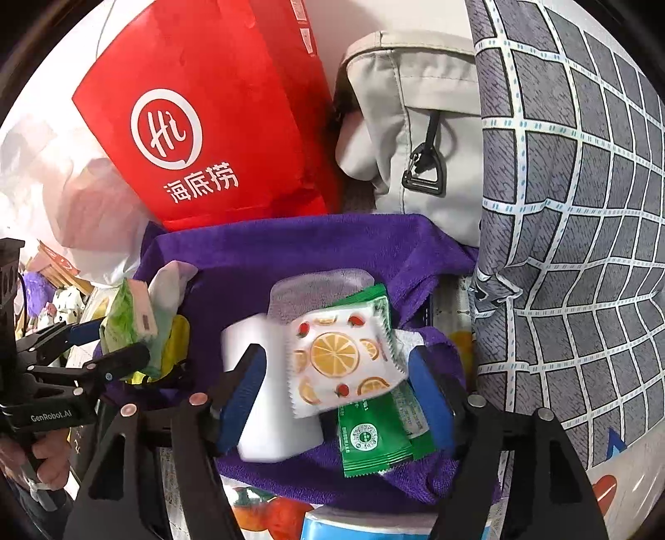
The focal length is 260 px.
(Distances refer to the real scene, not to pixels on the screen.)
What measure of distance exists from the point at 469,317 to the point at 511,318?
50 millimetres

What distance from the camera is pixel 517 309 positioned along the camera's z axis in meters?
0.148

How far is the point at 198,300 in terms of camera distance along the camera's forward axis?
24.0 cm

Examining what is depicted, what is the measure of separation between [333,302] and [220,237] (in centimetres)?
14.6

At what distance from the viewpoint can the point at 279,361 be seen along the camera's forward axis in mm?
126

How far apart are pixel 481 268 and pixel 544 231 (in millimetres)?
46

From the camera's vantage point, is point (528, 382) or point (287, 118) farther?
point (287, 118)

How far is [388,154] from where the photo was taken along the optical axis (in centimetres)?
18.0

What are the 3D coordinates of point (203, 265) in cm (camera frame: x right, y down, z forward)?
(-15.3, -2.0, 26.3)

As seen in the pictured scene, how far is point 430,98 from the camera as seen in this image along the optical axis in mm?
126

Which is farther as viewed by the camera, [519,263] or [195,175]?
[195,175]

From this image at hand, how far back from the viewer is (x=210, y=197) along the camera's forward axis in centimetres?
21.8

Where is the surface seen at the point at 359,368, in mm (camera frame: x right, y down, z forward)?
(12, 46, 131)

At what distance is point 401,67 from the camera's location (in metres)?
0.120

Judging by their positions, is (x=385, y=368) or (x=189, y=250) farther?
(x=189, y=250)

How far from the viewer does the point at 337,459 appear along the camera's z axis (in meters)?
0.130

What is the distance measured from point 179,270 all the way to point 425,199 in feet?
0.684
